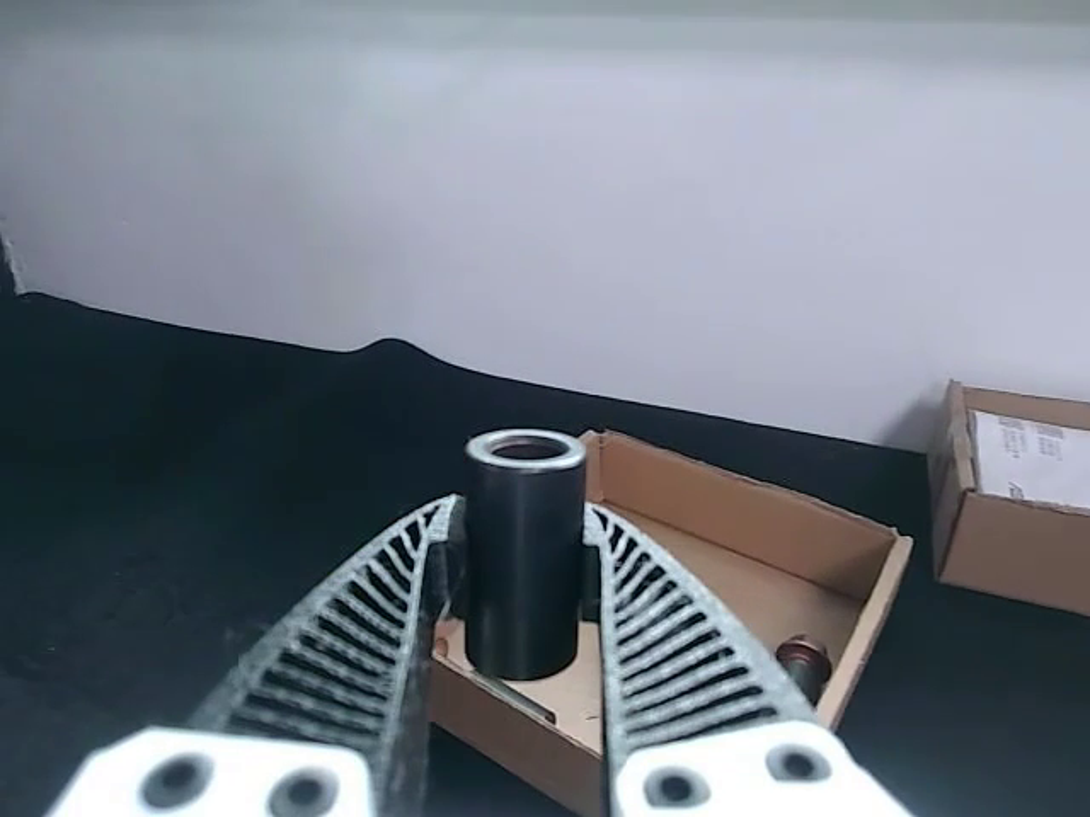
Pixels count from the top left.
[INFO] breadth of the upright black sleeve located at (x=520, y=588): 2 cm
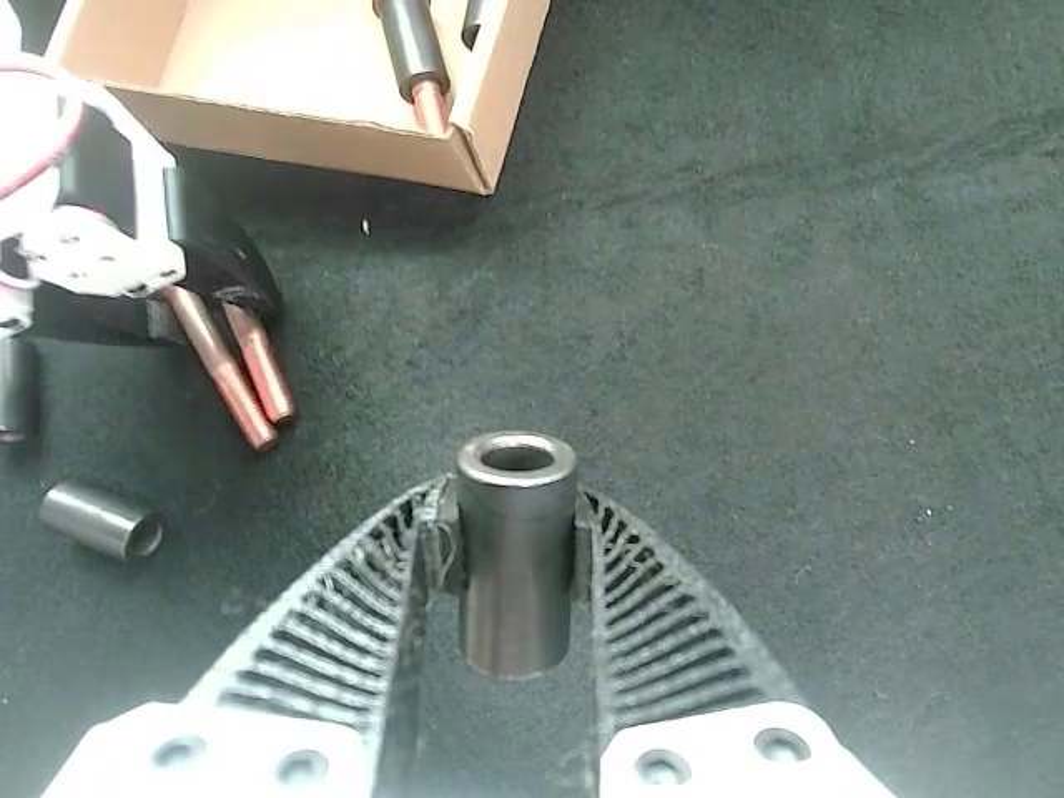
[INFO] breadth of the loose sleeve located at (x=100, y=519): 2 cm
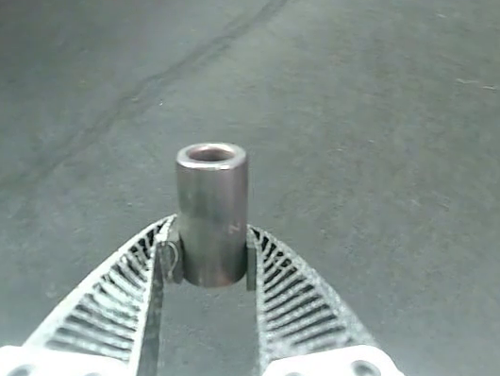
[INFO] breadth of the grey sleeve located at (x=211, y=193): 2 cm
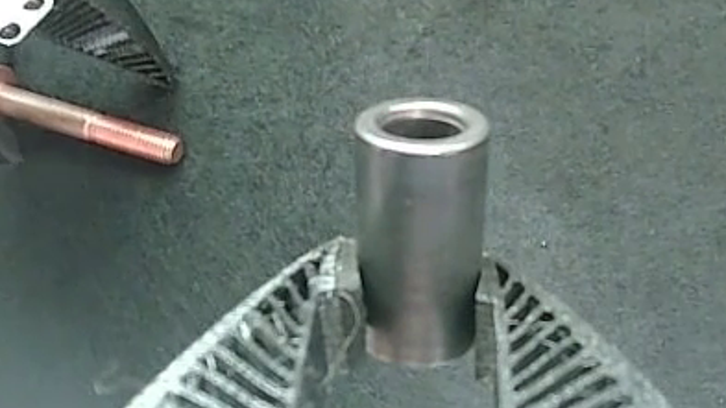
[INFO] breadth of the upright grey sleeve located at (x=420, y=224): 2 cm
